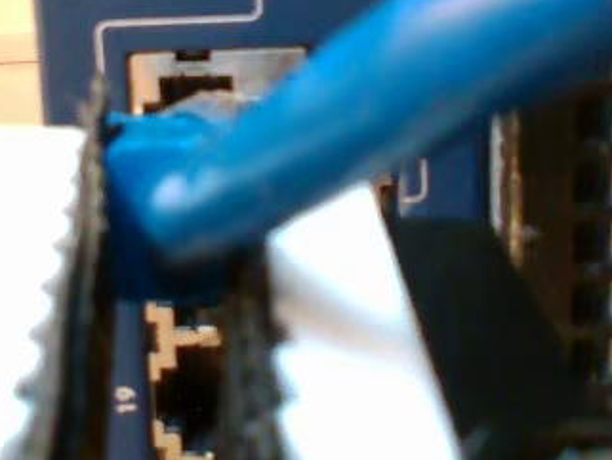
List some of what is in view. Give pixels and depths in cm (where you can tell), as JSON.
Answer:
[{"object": "open port", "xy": [216, 79], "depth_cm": 11.6}, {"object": "cable", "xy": [435, 39]}]

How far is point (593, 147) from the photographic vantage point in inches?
4.26

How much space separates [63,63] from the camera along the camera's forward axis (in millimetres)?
115

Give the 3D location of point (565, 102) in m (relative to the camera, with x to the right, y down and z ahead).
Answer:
(0.023, -0.012, 0.107)

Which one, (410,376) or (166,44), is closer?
(410,376)

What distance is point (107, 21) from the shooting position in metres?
0.114

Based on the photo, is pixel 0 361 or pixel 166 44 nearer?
pixel 0 361

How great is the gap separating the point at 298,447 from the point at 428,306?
19mm

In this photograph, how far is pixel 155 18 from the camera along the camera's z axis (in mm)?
115

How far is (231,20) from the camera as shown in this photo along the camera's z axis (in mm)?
115

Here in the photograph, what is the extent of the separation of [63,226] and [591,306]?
0.052m

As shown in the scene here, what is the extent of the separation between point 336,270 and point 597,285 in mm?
35

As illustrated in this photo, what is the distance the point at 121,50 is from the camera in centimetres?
11.5

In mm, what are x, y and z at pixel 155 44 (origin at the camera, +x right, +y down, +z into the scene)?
(-15, -19, 115)

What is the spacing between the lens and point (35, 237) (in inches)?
3.44

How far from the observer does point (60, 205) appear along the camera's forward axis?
0.092 m

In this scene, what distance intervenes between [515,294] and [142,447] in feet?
0.182
